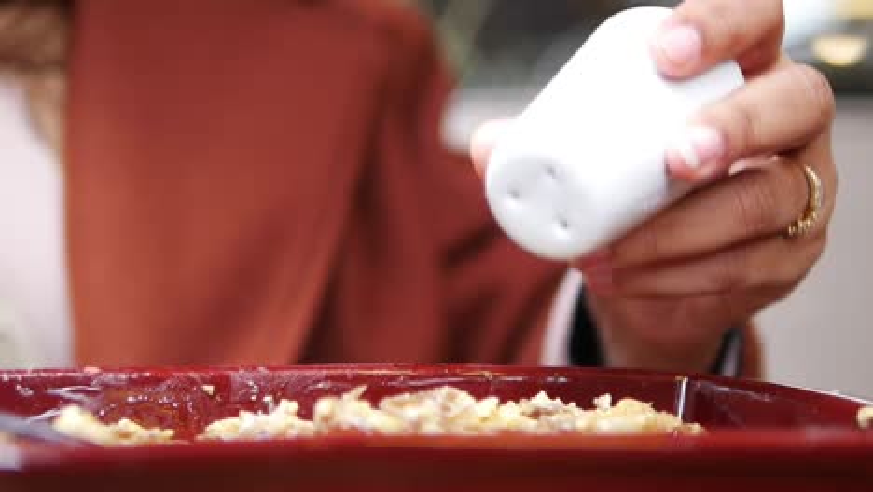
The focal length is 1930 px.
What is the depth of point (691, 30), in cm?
41.9
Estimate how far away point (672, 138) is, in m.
0.41
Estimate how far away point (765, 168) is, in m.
0.47
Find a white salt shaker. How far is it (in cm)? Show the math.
Location: (597, 142)
Endpoints: (517, 243), (668, 10)
Size in the image = sqrt((668 - 517)^2 + (243 - 10)^2) = 278 px
True size: about 5.9 cm
Distance from the camera = focal length * true size / size in the image = 1930 * 5.9 / 278 = 41.0 cm
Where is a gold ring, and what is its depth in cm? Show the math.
Location: (810, 205)
Endpoints: (799, 235), (816, 174)
Size in the image = sqrt((816 - 799)^2 + (235 - 174)^2) = 63 px
True size: about 1.6 cm
Distance from the camera = focal length * true size / size in the image = 1930 * 1.6 / 63 = 49.0 cm
